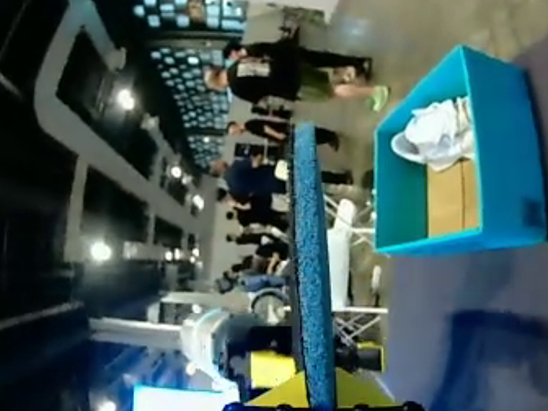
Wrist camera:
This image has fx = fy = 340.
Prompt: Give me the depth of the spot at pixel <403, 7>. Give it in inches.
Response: 107.4 in from the camera.

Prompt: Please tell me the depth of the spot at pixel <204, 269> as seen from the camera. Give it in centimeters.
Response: It's about 693.3 cm away.

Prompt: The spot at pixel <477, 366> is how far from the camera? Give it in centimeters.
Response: About 49.8 cm from the camera.

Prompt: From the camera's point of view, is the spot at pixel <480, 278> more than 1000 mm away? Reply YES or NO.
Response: NO.

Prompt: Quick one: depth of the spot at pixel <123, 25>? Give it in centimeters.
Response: Roughly 574.4 cm.

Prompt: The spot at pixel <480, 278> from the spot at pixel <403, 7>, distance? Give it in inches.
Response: About 122.5 in apart.

